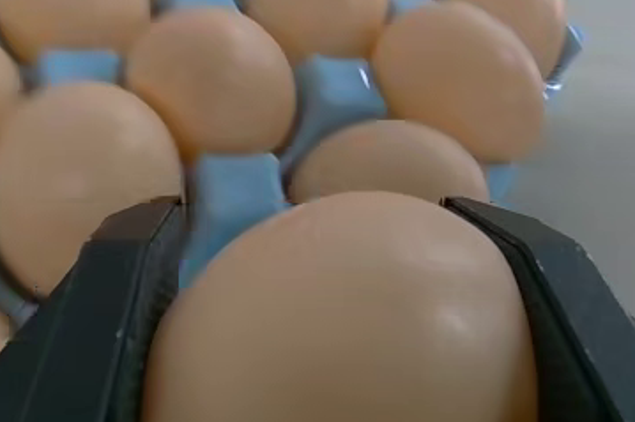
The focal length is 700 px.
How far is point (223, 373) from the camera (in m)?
0.067
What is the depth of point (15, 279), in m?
0.136
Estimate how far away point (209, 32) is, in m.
0.151
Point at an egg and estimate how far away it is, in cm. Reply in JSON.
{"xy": [340, 403], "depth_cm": 6.5}
